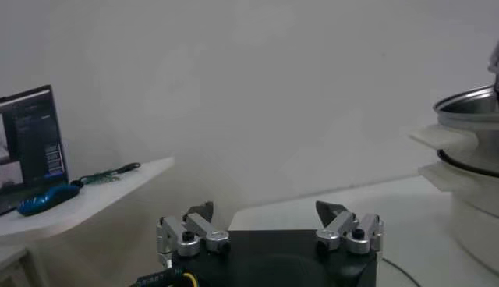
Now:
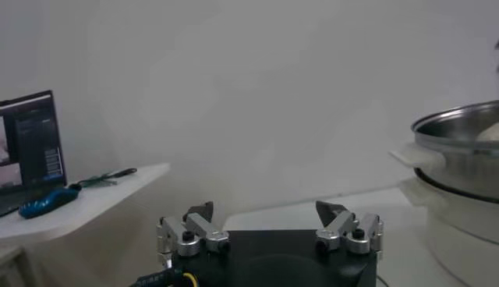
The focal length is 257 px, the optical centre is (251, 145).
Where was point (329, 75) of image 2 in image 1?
[338, 60]
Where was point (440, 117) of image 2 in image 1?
[466, 97]
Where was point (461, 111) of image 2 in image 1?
[489, 90]
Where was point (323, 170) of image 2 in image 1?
[333, 161]
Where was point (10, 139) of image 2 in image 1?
[9, 137]
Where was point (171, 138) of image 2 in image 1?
[174, 132]
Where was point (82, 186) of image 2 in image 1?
[84, 183]
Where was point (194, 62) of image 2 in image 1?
[196, 52]
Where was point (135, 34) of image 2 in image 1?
[134, 25]
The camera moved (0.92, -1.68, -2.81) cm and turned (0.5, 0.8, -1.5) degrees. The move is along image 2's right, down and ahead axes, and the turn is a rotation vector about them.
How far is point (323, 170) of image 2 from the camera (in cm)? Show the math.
Same point in image 1: (333, 161)
Lens distortion: small
With the camera's turn undone = (333, 161) rotated by (-0.5, -0.8, 1.5) degrees = (329, 165)
Shift in x = 329 - 323 = 6 px, too small to triangulate
Depth ≈ 72.2 cm
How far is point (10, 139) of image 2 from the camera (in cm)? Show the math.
Same point in image 1: (9, 137)
Lens distortion: small
With the camera's turn undone = (9, 137) rotated by (-0.5, -0.8, 1.5) degrees = (2, 133)
Shift in x = 2 - 10 = -8 px, too small to triangulate
Depth ≈ 66.7 cm
